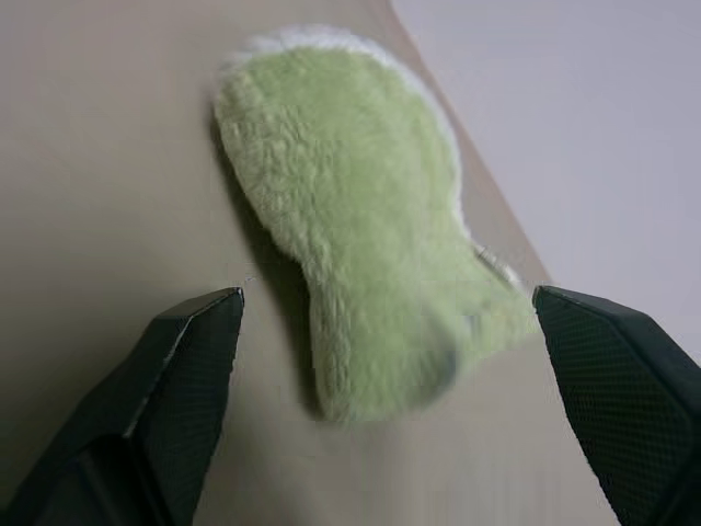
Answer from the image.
How much further from the lens than the point at (198, 362) is the point at (236, 264)?
=> By about 34 mm.
The point at (674, 502) and the point at (306, 157): which one is nearer to the camera?
=> That's the point at (674, 502).
What is the direct line distance between the point at (306, 157) and the point at (342, 413)?
=> Around 66 mm.
What depth would a depth sensor at the camera report for the point at (222, 219)?
=> Maybe 110 mm.
whats closer to the camera the point at (342, 413) or the point at (209, 374)
=> It's the point at (209, 374).
